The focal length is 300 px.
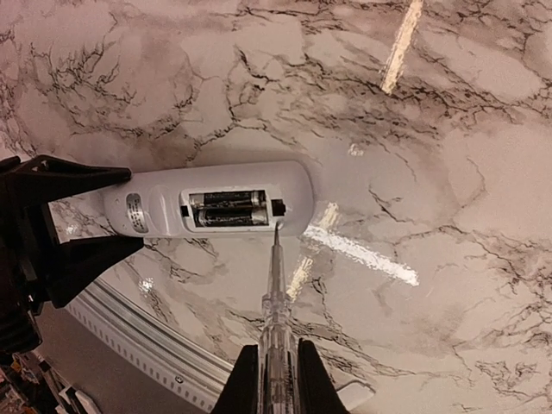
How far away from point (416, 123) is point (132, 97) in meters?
0.194

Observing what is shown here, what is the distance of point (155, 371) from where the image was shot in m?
0.310

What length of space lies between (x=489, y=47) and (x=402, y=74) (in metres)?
0.055

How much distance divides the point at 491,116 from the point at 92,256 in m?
0.261

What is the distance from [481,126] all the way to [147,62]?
0.218 meters

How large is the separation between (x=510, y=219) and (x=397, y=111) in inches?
3.74

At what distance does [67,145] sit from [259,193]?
0.214 m

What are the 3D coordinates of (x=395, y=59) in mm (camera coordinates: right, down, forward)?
(67, -77, 135)

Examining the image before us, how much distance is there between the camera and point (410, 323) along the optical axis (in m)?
0.179

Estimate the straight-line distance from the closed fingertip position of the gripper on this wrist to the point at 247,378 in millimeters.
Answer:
26

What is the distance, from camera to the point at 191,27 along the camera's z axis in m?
0.166

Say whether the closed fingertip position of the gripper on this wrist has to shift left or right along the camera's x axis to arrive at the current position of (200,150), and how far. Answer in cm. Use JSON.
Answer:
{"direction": "left", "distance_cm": 4.8}

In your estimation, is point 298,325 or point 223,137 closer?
point 223,137

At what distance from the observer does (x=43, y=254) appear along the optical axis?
17.2cm

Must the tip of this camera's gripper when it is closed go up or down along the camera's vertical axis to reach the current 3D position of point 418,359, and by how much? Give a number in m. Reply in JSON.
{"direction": "down", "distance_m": 0.066}

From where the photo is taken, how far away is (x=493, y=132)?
12.7 cm

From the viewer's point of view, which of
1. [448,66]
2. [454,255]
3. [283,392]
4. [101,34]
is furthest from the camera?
[101,34]

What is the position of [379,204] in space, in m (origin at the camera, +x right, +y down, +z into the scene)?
(0.063, 0.000, 0.164)

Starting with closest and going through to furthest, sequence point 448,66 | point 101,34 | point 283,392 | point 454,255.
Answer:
point 283,392
point 448,66
point 454,255
point 101,34

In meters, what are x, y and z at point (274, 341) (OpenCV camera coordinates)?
(0.002, 0.046, 0.093)

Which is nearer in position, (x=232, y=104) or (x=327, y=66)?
(x=327, y=66)

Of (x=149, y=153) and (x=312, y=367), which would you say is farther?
(x=149, y=153)

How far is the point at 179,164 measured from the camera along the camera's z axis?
0.660ft

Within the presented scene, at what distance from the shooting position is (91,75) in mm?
206

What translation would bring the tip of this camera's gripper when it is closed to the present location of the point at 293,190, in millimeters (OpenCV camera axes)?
(11, -59, 67)

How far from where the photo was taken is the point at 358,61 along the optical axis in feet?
0.468

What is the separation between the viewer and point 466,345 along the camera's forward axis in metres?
0.169
